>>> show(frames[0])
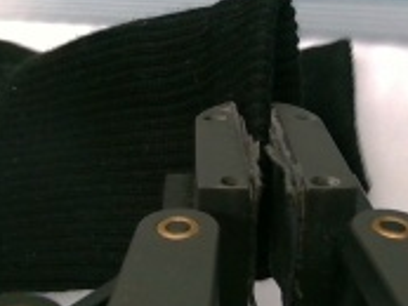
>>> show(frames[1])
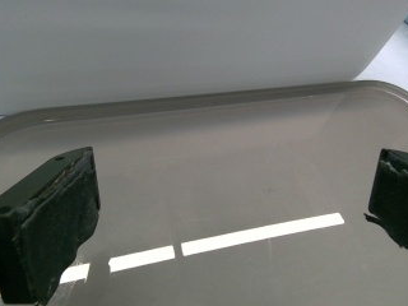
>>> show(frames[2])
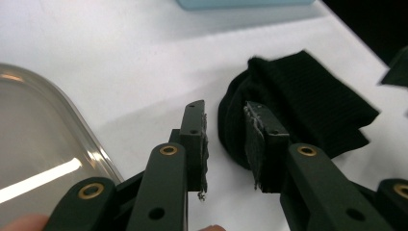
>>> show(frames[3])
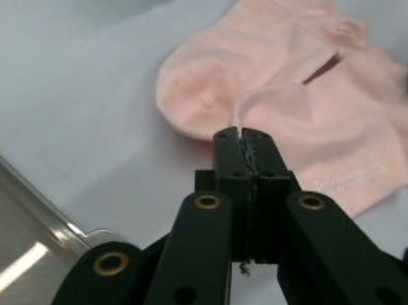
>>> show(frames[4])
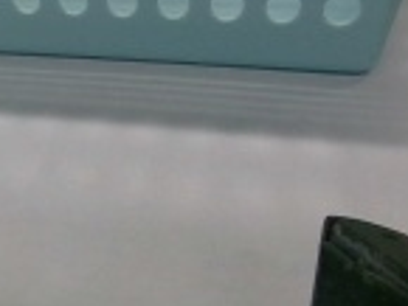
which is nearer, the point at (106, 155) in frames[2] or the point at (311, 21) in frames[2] the point at (106, 155) in frames[2]
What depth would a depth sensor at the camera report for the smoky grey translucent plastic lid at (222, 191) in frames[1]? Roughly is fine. 15 centimeters
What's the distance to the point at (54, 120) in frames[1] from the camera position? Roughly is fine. 16 centimeters
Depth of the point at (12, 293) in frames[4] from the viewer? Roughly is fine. 13 centimeters
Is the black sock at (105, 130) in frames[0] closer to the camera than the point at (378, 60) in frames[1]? yes
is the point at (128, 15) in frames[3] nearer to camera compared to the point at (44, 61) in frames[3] no
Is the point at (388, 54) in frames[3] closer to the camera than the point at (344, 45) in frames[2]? yes
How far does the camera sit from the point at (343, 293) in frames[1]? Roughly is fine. 13 centimeters
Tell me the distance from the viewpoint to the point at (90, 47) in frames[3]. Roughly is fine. 17 centimeters
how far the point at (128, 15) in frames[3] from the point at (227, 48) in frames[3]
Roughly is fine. 6 centimeters
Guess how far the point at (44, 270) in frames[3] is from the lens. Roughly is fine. 11 centimeters
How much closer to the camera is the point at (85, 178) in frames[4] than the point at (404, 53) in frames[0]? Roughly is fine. 4 centimeters
